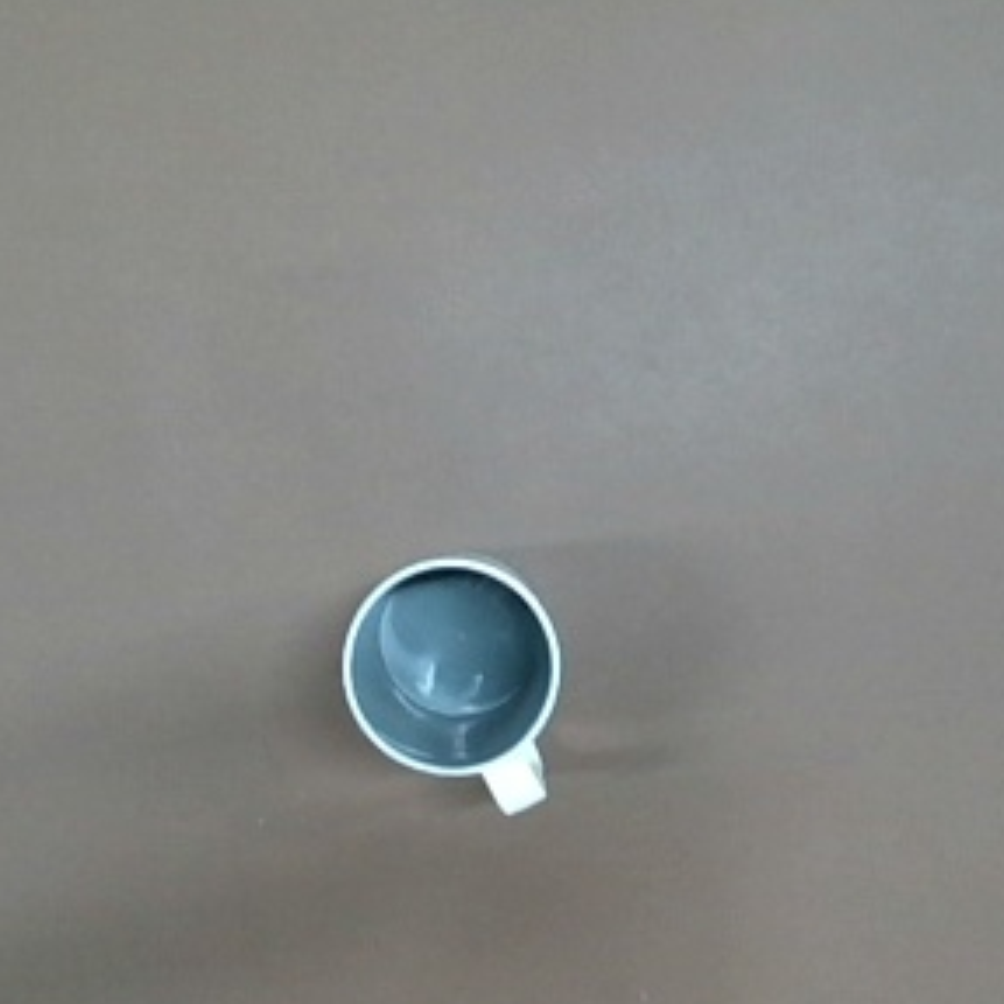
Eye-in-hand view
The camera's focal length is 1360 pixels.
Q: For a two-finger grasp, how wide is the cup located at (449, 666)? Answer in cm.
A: About 8.9 centimeters
